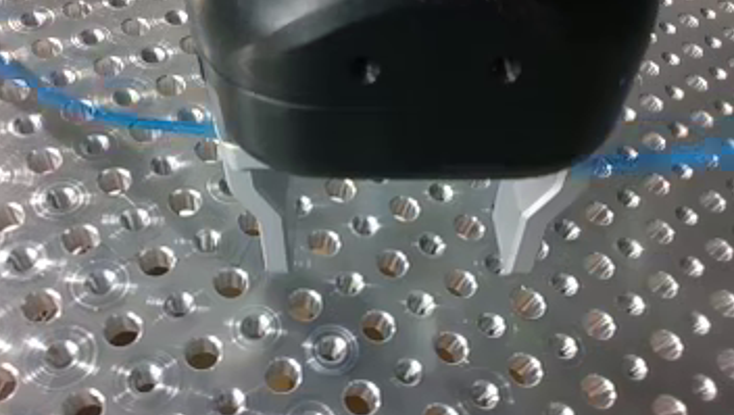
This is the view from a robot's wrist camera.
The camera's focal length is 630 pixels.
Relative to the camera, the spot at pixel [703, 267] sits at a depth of 199 mm.
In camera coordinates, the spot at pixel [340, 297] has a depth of 169 mm.
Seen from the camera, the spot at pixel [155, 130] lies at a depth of 188 mm.
